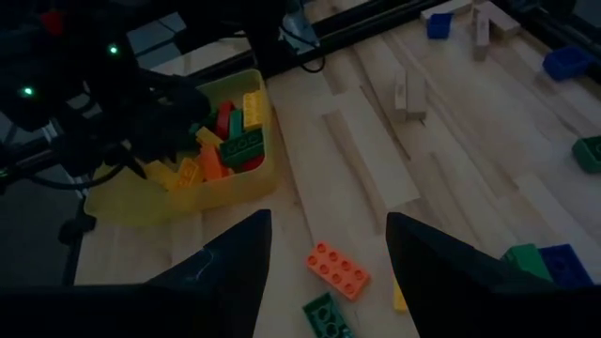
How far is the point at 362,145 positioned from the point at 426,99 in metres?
0.11

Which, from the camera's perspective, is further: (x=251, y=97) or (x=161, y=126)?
(x=251, y=97)

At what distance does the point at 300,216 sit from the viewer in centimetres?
37.7

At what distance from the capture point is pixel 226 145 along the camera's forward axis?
0.41 metres

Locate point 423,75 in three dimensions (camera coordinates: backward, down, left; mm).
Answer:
(-446, -140, -176)

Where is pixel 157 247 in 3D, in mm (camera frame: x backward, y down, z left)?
(-409, 103, 198)

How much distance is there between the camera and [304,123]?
0.46m

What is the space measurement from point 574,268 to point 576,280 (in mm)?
10

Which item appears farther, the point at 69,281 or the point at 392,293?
the point at 69,281

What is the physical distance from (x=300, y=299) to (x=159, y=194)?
0.21m

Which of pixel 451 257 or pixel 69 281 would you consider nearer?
pixel 451 257

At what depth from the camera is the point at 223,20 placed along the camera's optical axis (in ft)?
1.46

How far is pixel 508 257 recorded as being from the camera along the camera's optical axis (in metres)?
0.28

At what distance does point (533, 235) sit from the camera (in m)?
0.30

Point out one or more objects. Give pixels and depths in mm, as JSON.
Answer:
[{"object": "orange brick", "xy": [337, 268], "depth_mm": 311}, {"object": "green brick", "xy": [328, 314], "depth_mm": 290}]

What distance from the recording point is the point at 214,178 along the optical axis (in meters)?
0.40

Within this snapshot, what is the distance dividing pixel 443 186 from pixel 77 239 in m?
0.52

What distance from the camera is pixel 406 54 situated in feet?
1.57
